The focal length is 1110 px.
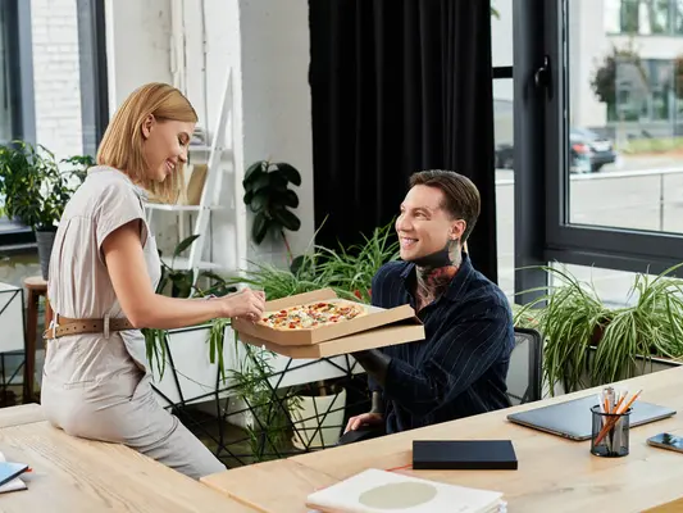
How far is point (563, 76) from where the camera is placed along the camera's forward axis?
4.49 metres

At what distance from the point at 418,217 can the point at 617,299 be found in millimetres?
1748

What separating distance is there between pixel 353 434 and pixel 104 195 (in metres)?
1.03

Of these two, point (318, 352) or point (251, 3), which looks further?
point (251, 3)

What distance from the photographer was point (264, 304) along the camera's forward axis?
2.81 m

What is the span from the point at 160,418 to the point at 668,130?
8.01ft

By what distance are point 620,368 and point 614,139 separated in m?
1.20

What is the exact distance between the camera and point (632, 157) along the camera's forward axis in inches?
170

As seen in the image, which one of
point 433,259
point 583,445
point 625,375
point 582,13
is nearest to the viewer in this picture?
point 583,445

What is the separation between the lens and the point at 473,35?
176 inches

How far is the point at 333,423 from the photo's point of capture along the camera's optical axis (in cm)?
461

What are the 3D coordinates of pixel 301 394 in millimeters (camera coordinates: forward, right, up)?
(4717, -168, -584)

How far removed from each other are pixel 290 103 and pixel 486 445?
3.54 meters

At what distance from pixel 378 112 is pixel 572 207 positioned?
0.98 metres

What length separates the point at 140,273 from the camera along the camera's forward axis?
242cm

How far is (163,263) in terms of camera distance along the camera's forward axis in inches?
216

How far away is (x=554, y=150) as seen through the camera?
14.9 ft

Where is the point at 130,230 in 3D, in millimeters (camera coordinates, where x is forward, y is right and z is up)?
(2440, -465, 58)

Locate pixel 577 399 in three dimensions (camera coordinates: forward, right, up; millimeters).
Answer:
(2697, 570, -345)

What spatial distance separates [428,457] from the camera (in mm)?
2194

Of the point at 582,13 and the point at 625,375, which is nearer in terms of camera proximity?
the point at 625,375

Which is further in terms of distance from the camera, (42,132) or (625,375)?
(42,132)

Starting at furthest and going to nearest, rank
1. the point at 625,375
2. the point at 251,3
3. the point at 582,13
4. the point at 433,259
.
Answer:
the point at 251,3, the point at 582,13, the point at 625,375, the point at 433,259
